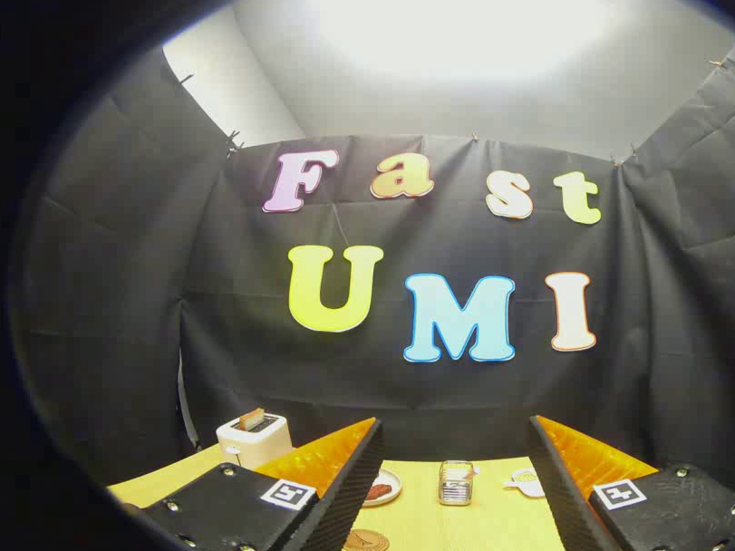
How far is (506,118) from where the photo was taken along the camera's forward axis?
1.803 metres

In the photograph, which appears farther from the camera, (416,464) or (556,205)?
(556,205)

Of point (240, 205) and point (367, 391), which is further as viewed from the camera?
point (240, 205)

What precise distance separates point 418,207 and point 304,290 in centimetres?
47.7

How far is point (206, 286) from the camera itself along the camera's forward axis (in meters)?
1.064

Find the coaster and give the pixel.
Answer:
(366, 542)

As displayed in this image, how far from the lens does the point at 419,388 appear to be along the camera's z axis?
76.6 cm

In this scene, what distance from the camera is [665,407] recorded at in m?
0.413

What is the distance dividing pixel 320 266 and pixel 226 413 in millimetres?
715

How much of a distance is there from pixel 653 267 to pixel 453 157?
83.5 cm

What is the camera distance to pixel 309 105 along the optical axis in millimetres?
2319

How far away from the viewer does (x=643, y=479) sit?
0.038m

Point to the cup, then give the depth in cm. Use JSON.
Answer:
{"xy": [456, 482], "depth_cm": 44.3}

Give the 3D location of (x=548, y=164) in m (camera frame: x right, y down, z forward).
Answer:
(0.641, -0.515, 0.904)

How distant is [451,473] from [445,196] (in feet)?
3.015

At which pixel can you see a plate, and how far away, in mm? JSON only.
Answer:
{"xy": [385, 488], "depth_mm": 492}

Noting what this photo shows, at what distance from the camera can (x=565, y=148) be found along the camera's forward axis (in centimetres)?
100.8

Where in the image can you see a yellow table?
[496,547]

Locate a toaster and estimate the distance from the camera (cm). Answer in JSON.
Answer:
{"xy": [255, 437], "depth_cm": 52.7}

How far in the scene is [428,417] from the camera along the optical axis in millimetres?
734

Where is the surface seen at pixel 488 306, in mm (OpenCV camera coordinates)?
(341, 100, 785)

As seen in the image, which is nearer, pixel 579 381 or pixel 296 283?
pixel 579 381
